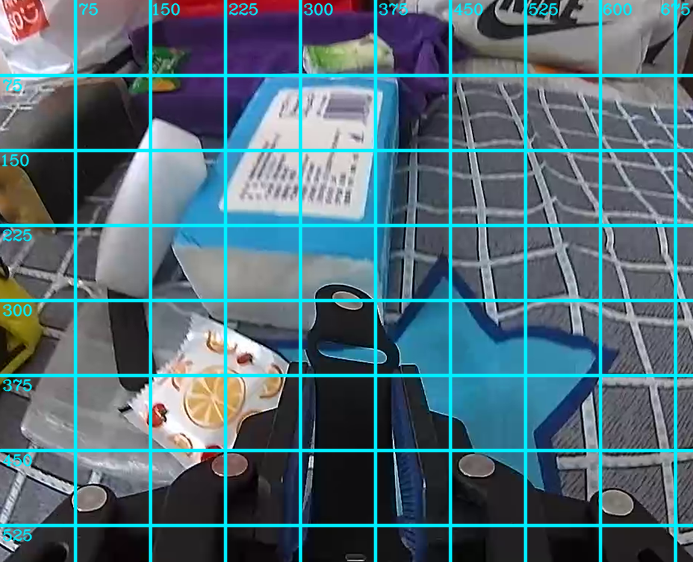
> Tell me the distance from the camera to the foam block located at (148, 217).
It's about 20.4 cm away.
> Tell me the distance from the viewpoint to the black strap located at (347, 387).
It's roughly 12.1 cm from the lens.
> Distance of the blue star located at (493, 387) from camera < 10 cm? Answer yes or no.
No
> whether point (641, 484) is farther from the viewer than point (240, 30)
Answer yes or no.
No
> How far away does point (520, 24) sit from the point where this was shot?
Somewhere near 38.8 cm.
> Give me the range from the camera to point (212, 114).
It's roughly 31.8 cm from the lens.
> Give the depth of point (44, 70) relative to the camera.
Roughly 45.8 cm from the viewpoint.
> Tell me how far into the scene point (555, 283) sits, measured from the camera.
Around 21.6 cm.
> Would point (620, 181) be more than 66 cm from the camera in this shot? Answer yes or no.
No
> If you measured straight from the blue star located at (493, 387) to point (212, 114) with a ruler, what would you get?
~27.0 cm
